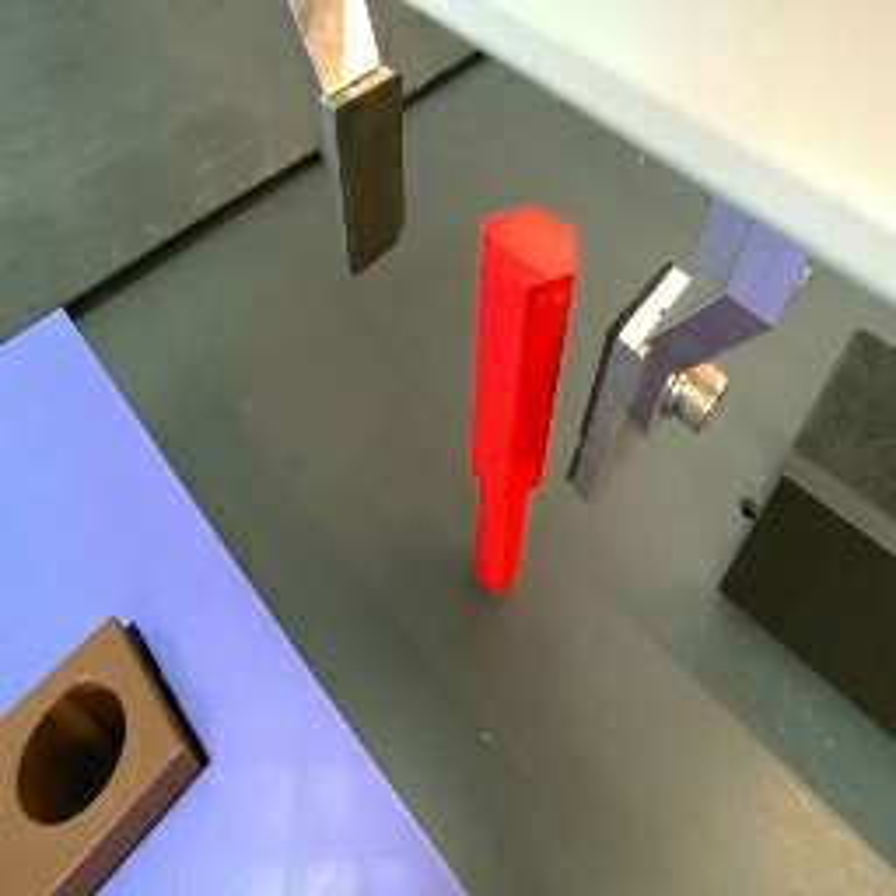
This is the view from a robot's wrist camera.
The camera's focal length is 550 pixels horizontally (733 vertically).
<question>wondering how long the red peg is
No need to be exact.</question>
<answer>98 mm</answer>
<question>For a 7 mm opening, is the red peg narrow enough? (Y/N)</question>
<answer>N</answer>
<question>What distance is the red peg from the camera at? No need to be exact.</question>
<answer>112 mm</answer>
